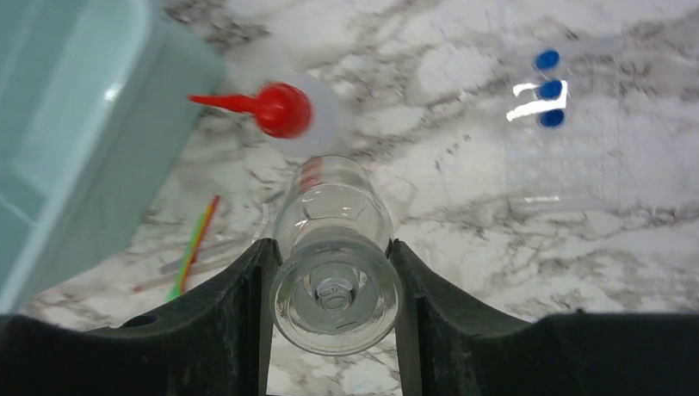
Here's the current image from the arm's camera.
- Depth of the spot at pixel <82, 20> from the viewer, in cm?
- 37.9 centimeters.
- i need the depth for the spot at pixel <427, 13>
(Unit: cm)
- 32.9 centimeters.
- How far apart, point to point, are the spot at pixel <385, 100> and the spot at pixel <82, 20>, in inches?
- 12.7 inches.
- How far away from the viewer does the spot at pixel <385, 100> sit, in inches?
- 13.6 inches.
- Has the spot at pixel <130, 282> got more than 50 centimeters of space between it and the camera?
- Nope.
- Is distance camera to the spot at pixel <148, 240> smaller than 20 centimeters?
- Nope.
